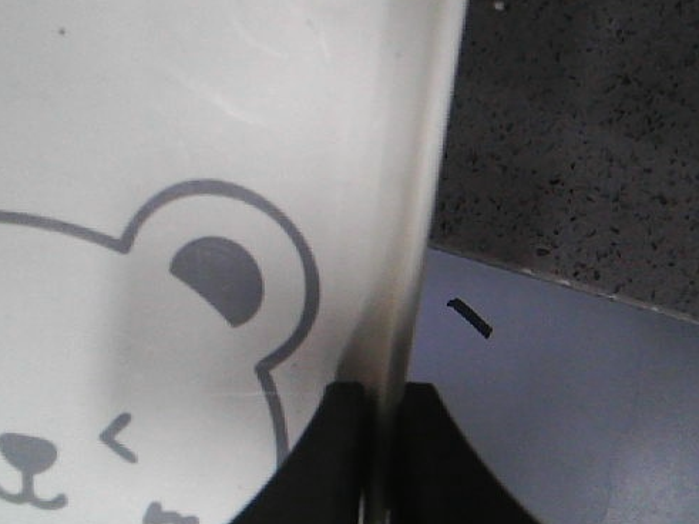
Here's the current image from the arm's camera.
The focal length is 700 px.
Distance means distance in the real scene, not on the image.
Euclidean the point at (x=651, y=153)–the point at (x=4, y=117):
182 millimeters.
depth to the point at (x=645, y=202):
222 millimeters.
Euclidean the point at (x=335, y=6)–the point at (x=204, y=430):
81 millimeters.
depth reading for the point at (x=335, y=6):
117 millimeters.
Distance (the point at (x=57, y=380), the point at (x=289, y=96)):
71 millimeters.
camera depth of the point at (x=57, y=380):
139 millimeters.
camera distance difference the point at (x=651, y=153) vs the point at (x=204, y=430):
85 millimeters.
